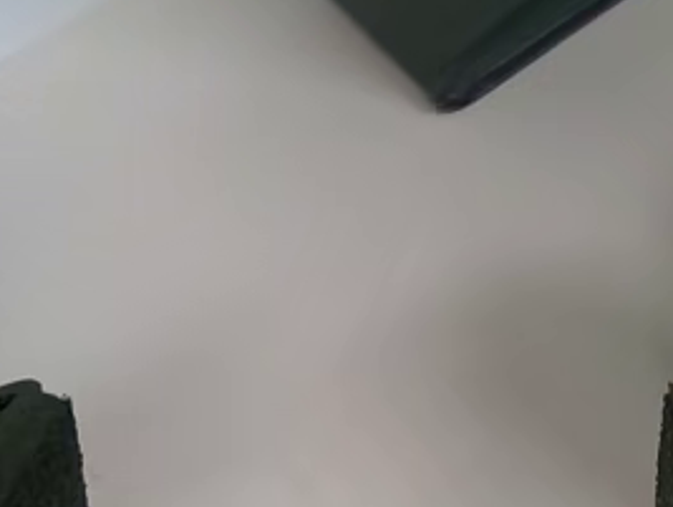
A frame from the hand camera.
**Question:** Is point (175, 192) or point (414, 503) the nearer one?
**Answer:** point (414, 503)

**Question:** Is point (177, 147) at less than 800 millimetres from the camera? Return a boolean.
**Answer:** True

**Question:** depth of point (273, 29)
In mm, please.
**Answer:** 403

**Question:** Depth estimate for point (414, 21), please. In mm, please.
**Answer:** 354

